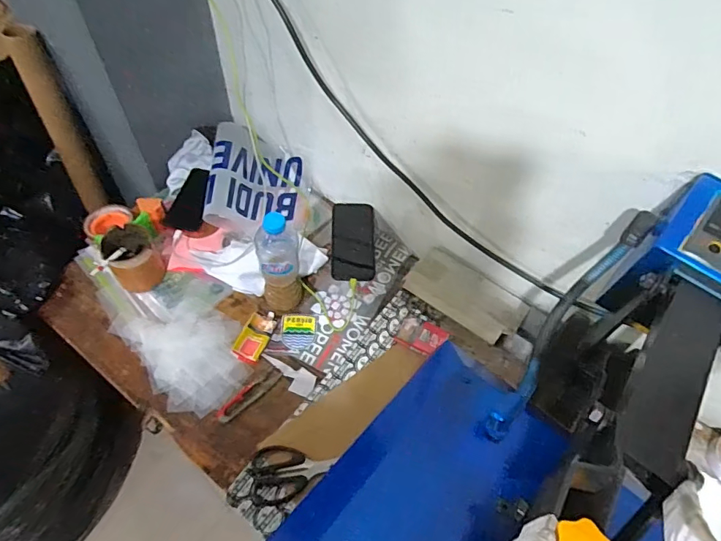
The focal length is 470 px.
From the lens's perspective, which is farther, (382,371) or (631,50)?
(382,371)

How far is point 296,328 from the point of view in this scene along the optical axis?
2.734 feet

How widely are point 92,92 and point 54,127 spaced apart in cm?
19.8

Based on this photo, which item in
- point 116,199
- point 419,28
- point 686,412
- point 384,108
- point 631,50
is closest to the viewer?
point 686,412

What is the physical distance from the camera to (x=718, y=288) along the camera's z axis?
0.466 meters

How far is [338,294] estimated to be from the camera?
34.58 inches

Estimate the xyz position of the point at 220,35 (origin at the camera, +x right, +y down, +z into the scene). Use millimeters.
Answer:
(-272, -457, 919)

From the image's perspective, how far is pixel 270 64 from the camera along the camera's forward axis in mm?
862

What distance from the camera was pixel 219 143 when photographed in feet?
3.072

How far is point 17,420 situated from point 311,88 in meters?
0.765

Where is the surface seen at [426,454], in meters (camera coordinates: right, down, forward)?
(0.067, 0.186, 0.480)

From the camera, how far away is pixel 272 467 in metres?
0.657

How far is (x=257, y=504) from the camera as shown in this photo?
634 mm

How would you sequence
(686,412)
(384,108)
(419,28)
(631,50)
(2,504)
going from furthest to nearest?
1. (2,504)
2. (384,108)
3. (419,28)
4. (631,50)
5. (686,412)

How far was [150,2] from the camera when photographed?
2.699 feet

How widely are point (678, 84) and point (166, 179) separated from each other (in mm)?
915

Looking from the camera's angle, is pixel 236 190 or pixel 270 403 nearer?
pixel 270 403

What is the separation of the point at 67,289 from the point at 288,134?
0.507 meters

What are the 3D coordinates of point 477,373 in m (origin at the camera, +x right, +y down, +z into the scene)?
(0.136, 0.120, 0.550)

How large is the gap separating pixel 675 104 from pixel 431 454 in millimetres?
441

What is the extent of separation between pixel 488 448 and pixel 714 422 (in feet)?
1.611

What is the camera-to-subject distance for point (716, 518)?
67.4cm

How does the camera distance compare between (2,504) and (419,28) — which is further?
(2,504)
